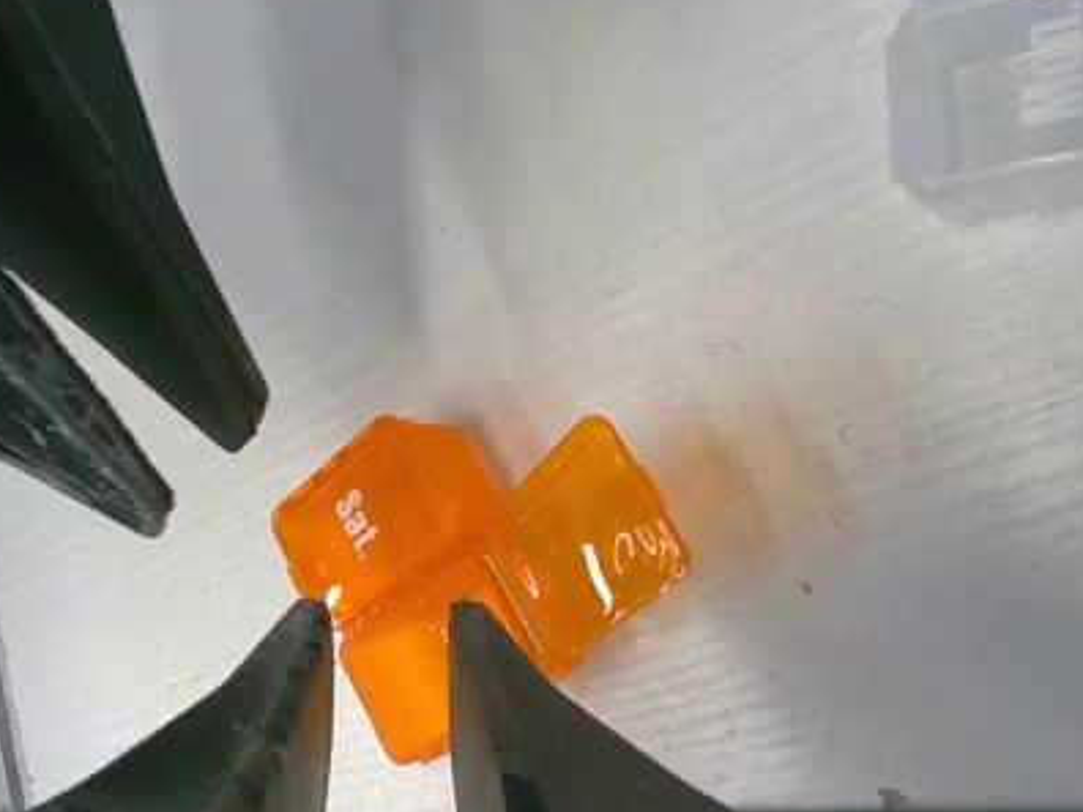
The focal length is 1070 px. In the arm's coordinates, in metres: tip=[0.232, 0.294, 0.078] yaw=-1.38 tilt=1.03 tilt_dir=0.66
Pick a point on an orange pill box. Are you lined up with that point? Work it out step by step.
Orange pill box: pixel (406, 529)
Spot straight below the gripper: (529, 599)
Error right in the image ≈ -0.026 m
Error up in the image ≈ 0.011 m
Image right, in the arm's axes = (cos(yaw), sin(yaw)) = (cos(-1.38), sin(-1.38)) = (0.190, -0.982)
Image up, in the arm's axes = (-sin(yaw), cos(yaw)) = (0.982, 0.190)
Move = error right × image right + error up × image up = -0.026 × (0.190, -0.982) + 0.011 × (0.982, 0.190) = (0.006, 0.028) m
Goal = tip + move = (0.232, 0.294) + (0.006, 0.028) = (0.238, 0.322) m
Length of the move = √(0.006² + 0.028²) = 0.029 m
Lined up (within 0.02 m)? 0.029 ≥ 0.02, so no
